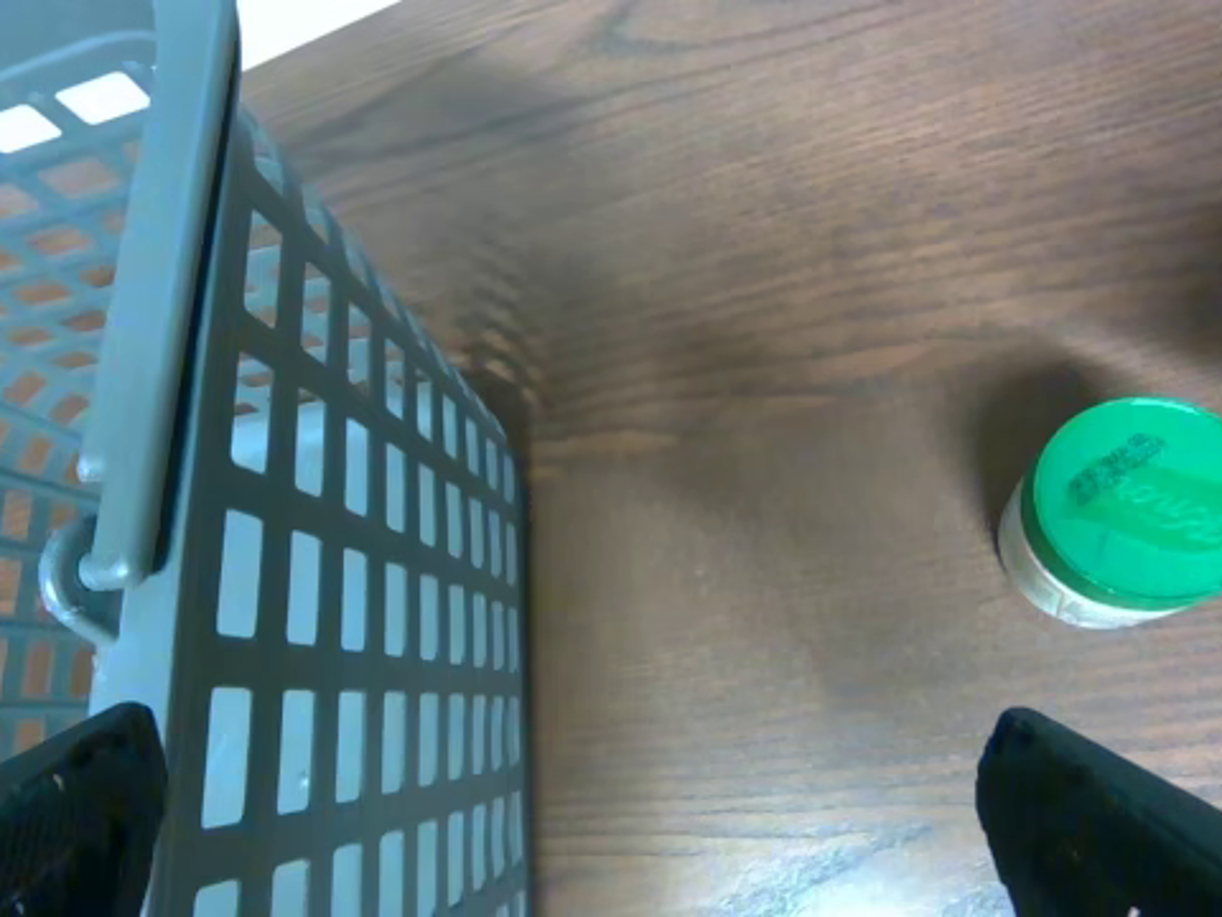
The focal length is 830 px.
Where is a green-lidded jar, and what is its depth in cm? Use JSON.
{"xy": [1141, 518], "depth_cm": 24.9}
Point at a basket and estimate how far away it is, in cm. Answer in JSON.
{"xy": [100, 368], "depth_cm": 13.4}
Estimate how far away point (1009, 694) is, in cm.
32.4
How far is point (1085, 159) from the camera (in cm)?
37.1
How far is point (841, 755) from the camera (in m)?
0.337
